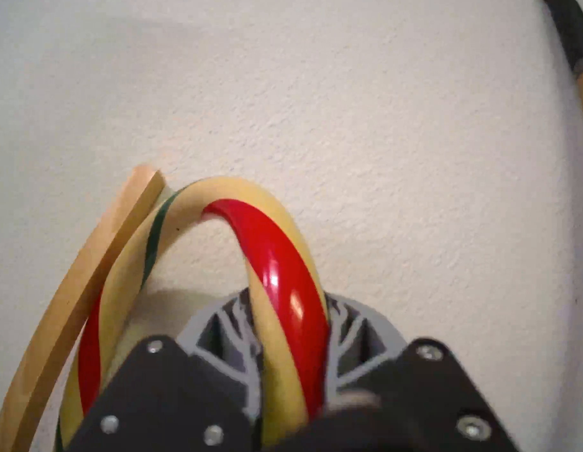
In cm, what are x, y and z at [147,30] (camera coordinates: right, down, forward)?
(-14.9, -19.9, 28.6)

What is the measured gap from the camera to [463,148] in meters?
0.247

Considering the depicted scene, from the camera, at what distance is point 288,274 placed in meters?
0.103

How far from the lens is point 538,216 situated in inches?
9.10

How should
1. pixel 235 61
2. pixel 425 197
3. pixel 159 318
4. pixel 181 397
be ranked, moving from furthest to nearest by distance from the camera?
pixel 235 61 → pixel 425 197 → pixel 159 318 → pixel 181 397

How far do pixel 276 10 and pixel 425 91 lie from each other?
171 millimetres

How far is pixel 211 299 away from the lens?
220mm

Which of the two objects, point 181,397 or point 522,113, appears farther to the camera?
point 522,113

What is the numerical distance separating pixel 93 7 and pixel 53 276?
0.304m

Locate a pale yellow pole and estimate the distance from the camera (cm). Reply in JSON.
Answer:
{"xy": [71, 294], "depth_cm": 18.4}

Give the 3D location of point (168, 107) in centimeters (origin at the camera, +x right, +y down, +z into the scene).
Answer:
(-10.8, -10.3, 26.1)

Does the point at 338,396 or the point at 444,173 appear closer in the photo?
the point at 338,396

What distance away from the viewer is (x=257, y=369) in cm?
7.9

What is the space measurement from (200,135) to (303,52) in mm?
126

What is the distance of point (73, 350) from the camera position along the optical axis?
0.206m

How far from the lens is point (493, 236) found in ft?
0.747

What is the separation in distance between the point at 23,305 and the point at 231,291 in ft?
0.558

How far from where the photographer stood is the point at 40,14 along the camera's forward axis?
30.3 centimetres
